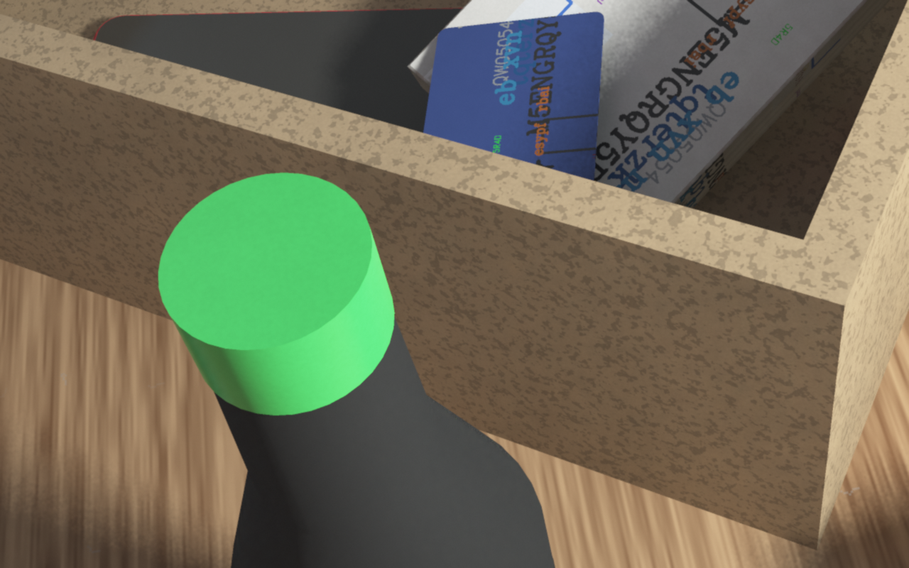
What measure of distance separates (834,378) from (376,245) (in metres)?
0.12

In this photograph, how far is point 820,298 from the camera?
0.32 meters

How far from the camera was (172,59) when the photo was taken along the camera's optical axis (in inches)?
21.60

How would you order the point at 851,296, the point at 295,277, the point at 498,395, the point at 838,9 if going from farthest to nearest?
the point at 838,9 > the point at 498,395 > the point at 851,296 > the point at 295,277

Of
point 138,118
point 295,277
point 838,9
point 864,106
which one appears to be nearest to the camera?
point 295,277

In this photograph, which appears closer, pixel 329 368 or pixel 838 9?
pixel 329 368

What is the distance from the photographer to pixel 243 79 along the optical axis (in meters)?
0.54

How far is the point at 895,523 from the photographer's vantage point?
417mm

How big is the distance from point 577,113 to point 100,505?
18.7 cm

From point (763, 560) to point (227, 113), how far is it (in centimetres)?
19.0

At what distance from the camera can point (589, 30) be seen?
0.47m

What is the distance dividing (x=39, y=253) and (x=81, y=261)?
0.02 meters

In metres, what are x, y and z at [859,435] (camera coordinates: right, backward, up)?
(0.116, -0.431, -0.043)

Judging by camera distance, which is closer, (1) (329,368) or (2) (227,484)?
(1) (329,368)

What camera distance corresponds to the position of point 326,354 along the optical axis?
20.3 centimetres

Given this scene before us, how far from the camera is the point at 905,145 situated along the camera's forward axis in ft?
1.12

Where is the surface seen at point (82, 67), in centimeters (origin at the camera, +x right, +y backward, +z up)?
(-9.8, -39.5, 5.7)

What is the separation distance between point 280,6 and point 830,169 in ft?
0.70

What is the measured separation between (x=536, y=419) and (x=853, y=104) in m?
0.16

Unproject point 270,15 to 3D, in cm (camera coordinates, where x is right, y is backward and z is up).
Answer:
(-6.8, -55.5, 9.9)

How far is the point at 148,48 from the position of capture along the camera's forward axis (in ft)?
1.82

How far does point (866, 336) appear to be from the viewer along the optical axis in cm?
37.4

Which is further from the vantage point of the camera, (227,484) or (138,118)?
(227,484)
